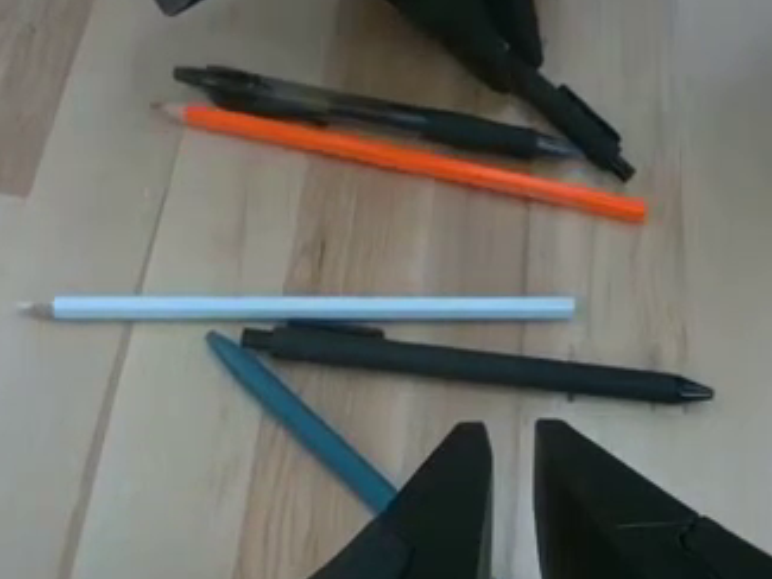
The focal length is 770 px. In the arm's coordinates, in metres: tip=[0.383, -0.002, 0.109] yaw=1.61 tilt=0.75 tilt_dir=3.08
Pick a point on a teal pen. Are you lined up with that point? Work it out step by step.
Teal pen: pixel (364, 490)
Going straight down, the gripper lands at: (430, 537)
Gap right in the picture: about -0.020 m
Gap up in the picture: about 0.013 m
Picture right, in the arm's axes = (cos(yaw), sin(yaw)) = (cos(1.61), sin(1.61)) = (-0.039, 0.999)
Picture up, in the arm's axes = (-sin(yaw), cos(yaw)) = (-0.999, -0.039)
Move = gap right * picture right + gap up * picture up = -0.020 * (-0.039, 0.999) + 0.013 * (-0.999, -0.039) = (-0.012, -0.020) m
Goal = tip + move = (0.383, -0.002) + (-0.012, -0.020) = (0.371, -0.022) m
Length of the move = sqrt((-0.012)^2 + (-0.020)^2) = 0.023 m
Lined up (within 0.02 m)? 0.023 >= 0.02, so no
